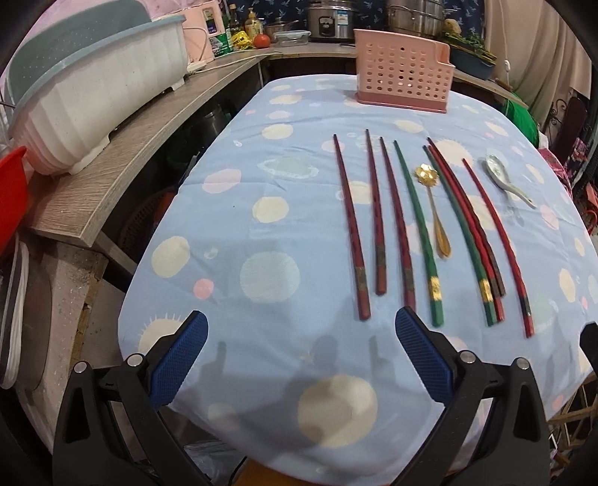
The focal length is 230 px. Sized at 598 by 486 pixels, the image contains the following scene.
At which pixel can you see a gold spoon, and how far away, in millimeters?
(435, 209), 200 millimeters

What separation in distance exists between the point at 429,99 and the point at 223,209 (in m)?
0.407

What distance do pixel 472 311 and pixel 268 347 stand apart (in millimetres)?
162

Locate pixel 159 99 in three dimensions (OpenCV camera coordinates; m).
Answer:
(-0.297, -0.303, 0.348)

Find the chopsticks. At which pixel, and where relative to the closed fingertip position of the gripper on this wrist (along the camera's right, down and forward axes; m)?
[422, 227], offset (0.111, -0.048, 0.056)

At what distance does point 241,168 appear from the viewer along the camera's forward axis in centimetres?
26.2

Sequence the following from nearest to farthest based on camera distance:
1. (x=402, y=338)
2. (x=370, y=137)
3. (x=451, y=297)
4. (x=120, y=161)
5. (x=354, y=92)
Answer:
(x=402, y=338) → (x=451, y=297) → (x=120, y=161) → (x=370, y=137) → (x=354, y=92)

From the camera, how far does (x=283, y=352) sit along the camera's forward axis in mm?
144

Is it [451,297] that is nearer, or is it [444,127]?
[451,297]

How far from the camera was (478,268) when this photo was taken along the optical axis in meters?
0.156

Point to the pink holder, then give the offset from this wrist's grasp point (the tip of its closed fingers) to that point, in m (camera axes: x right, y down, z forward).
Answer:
[404,80], offset (0.183, -0.317, 0.168)

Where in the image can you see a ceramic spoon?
(505, 180)

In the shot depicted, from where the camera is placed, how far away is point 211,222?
0.712 feet

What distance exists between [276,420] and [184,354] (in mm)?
83

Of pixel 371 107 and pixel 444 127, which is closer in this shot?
pixel 444 127

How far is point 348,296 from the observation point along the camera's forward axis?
16.3 centimetres

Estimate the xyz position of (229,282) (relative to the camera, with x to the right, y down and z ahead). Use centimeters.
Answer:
(-5.7, 3.2, 17.9)

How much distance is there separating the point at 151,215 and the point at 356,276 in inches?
22.80

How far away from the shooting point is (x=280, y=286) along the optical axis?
17.3cm

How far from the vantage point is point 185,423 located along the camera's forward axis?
0.378 feet

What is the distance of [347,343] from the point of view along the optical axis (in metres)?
0.144
